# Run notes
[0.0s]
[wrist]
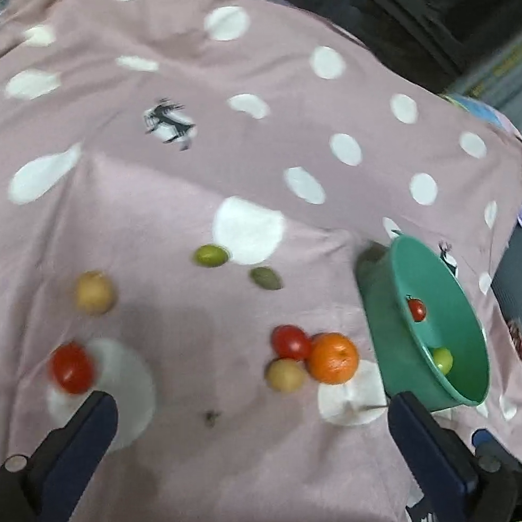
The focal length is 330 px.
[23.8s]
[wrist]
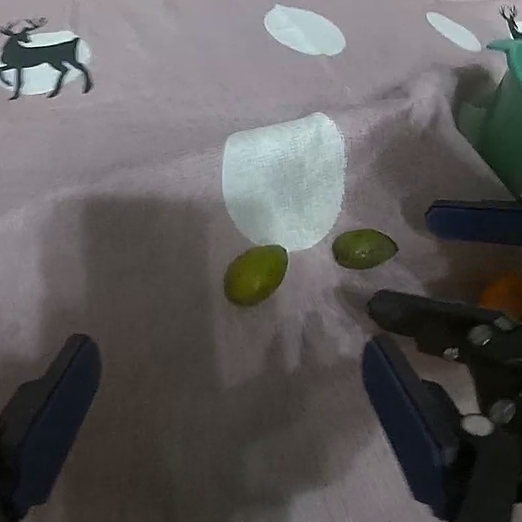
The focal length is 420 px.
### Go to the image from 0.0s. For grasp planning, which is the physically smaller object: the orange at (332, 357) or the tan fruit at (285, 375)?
tan fruit

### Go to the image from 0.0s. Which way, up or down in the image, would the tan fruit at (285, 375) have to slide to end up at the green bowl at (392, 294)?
up

